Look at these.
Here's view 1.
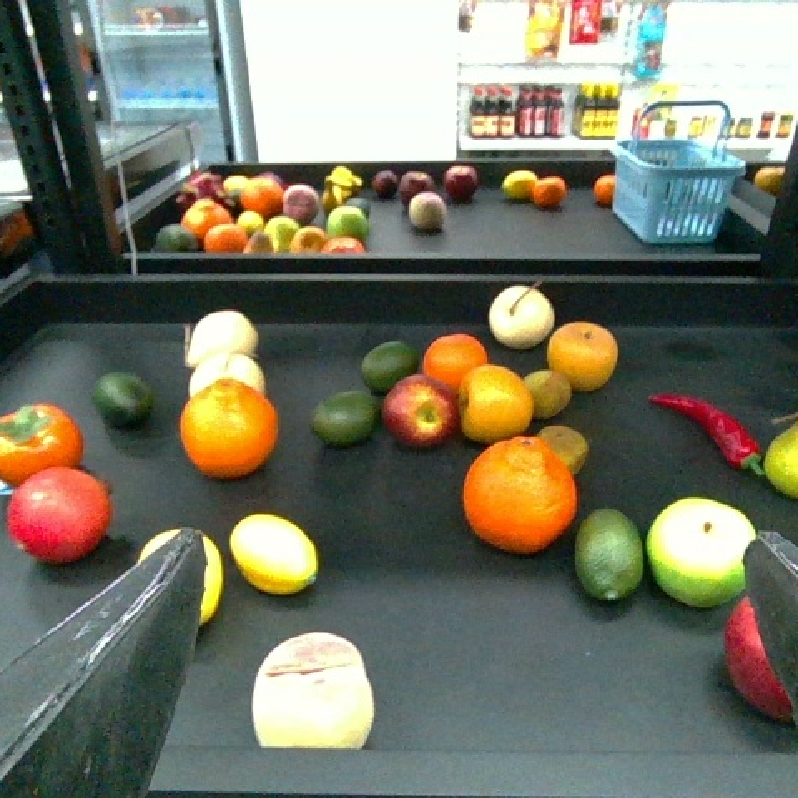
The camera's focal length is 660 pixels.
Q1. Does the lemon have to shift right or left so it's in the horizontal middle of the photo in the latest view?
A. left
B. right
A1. B. right

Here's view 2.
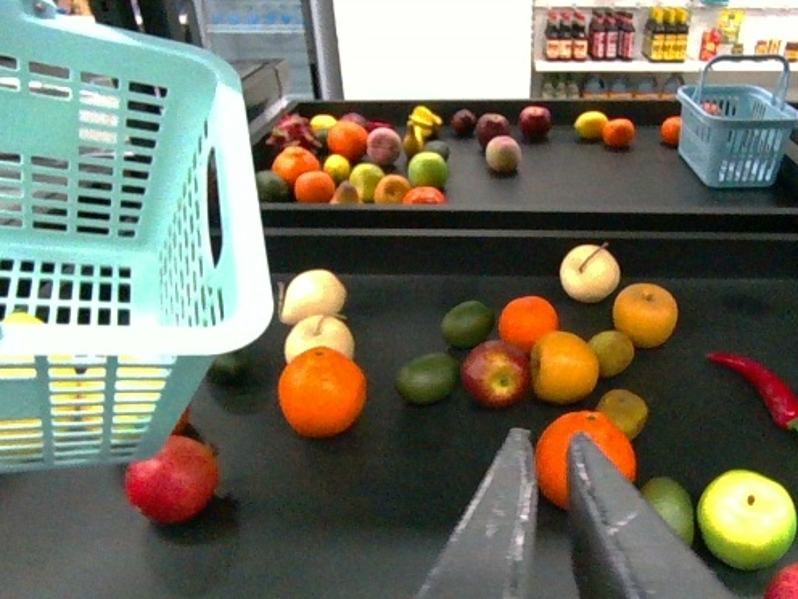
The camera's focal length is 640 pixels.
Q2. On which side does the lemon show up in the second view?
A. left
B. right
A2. B. right

